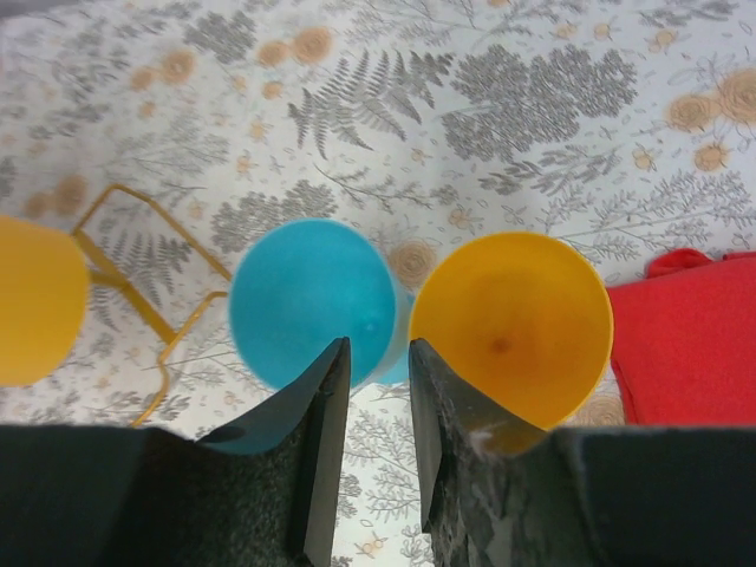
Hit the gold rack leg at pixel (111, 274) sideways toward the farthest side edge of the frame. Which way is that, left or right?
right
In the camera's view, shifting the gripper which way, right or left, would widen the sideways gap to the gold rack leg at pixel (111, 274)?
right
